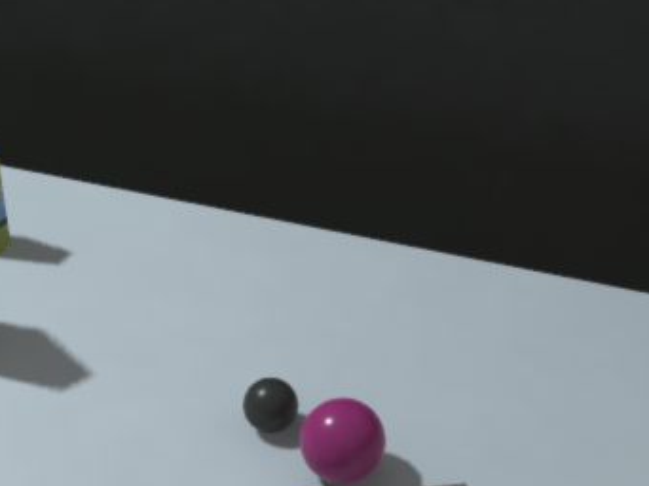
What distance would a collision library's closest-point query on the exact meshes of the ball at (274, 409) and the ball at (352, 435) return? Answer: about 19mm
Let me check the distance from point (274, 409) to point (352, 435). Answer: about 68mm
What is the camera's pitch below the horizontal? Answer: about 35 degrees
